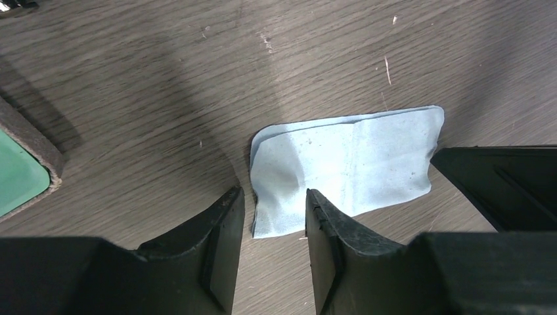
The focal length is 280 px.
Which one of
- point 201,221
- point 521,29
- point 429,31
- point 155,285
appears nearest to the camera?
point 155,285

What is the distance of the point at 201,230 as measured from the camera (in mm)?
86

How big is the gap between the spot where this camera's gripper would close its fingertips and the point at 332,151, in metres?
0.042

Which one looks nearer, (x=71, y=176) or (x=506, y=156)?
(x=71, y=176)

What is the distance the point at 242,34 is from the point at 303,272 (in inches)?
6.45

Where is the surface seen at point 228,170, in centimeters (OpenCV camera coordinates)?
(-2.5, 0.6, 14.2)

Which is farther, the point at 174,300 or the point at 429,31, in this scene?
the point at 429,31

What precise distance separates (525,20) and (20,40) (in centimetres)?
25.6

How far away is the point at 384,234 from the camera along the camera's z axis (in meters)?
0.224

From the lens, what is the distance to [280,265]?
0.628ft

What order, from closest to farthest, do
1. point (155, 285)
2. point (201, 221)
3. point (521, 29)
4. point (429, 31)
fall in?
point (155, 285)
point (201, 221)
point (429, 31)
point (521, 29)

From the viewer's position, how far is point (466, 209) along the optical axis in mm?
257

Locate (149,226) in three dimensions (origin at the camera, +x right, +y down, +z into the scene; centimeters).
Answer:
(-6.3, 3.3, 13.9)

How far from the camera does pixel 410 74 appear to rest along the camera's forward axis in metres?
0.160

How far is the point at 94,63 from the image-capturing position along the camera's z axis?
101mm

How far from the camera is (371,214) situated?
0.206m

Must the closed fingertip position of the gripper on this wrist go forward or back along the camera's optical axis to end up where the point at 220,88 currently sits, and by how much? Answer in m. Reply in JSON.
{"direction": "back", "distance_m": 0.027}

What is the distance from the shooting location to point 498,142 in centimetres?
22.8

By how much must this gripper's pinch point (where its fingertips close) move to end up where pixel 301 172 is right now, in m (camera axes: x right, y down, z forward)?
(0.016, -0.011, 0.010)

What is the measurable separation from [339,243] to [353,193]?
0.114 m

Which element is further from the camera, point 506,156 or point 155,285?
point 506,156

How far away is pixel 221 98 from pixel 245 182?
47 millimetres

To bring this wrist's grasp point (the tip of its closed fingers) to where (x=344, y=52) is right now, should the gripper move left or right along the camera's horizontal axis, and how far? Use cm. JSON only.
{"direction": "right", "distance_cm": 3.5}

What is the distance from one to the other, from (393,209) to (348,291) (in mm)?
167

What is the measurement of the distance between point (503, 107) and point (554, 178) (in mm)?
85

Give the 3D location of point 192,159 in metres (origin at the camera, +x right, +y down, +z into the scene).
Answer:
(-0.040, 0.000, 0.132)

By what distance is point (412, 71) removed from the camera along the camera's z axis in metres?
0.160
